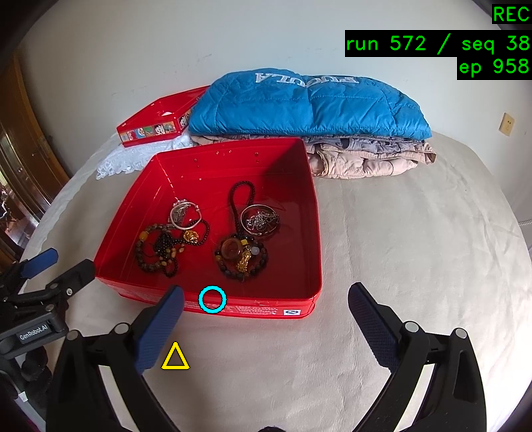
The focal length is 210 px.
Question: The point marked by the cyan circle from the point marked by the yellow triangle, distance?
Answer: 10cm

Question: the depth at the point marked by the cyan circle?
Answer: 15cm

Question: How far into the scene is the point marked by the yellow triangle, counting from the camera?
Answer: 17cm

